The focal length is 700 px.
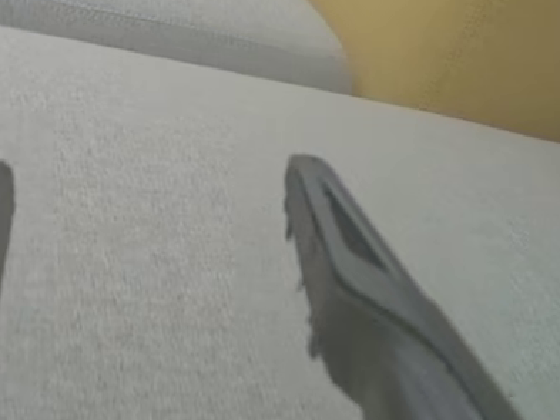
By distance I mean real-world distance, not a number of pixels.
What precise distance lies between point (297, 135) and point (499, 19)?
1.279ft

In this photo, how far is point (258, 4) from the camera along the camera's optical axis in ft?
2.422

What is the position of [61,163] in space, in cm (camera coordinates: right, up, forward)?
(-10.1, 2.1, 31.4)

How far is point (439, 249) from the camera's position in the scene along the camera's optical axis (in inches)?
15.45

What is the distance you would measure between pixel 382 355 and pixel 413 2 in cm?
75.3

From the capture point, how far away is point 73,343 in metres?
0.242

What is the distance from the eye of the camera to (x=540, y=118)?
84.1 centimetres

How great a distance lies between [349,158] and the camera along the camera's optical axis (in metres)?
0.442

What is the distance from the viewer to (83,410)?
225 millimetres

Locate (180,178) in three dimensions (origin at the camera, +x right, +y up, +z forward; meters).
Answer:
(-0.049, 0.015, 0.345)

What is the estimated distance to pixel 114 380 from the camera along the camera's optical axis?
0.785 ft

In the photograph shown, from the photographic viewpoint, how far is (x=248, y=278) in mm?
307

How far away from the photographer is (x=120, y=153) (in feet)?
1.123

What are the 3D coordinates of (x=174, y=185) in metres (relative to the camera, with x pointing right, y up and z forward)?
(-0.051, 0.012, 0.338)
